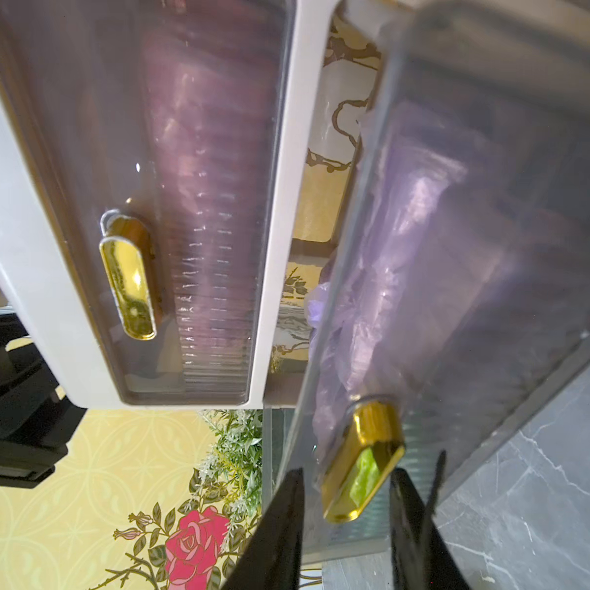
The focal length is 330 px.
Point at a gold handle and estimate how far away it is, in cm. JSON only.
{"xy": [126, 242], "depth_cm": 10.6}
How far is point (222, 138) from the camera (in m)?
0.095
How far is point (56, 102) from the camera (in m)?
0.084
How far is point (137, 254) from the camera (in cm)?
10.9
